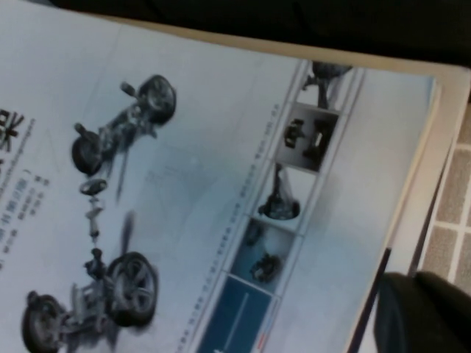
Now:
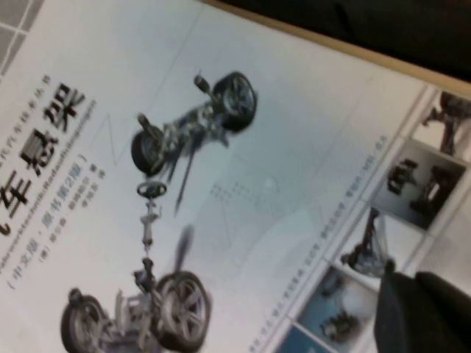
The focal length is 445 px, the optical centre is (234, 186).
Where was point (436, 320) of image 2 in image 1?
on the gripper
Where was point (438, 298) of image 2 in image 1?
on the gripper
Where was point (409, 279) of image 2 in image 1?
on the gripper
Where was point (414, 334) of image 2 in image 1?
on the gripper
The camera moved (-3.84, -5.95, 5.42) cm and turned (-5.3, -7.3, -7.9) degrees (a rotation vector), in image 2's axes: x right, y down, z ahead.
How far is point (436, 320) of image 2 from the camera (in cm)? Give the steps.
Same point in image 1: it moves with the camera, so can't triangulate
Depth ≈ 8.9 cm
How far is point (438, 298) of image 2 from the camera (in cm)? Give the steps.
Same point in image 1: it moves with the camera, so can't triangulate
Depth ≈ 9.8 cm
